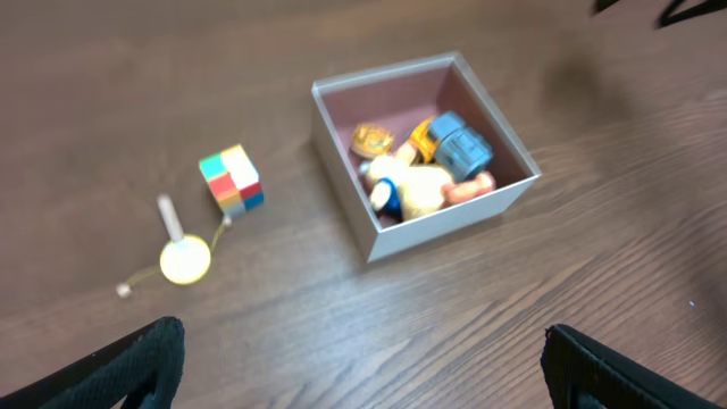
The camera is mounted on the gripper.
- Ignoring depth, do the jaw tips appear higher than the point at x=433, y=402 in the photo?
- Yes.
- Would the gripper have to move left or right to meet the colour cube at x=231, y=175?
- Left.
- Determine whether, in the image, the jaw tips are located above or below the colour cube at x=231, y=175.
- The jaw tips appear below the colour cube at x=231, y=175 in the image.
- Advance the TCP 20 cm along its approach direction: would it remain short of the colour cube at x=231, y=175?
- yes
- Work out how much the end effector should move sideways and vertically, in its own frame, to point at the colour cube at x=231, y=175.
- The alignment correction needed for the colour cube at x=231, y=175 in the end effector's frame is 5.6 in to the left and 2.8 in down.
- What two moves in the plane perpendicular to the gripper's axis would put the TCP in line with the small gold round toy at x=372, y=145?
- Move the gripper 0.3 in to the right and 2.3 in down.
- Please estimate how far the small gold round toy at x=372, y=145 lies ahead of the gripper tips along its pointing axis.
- The small gold round toy at x=372, y=145: 14.2 in.
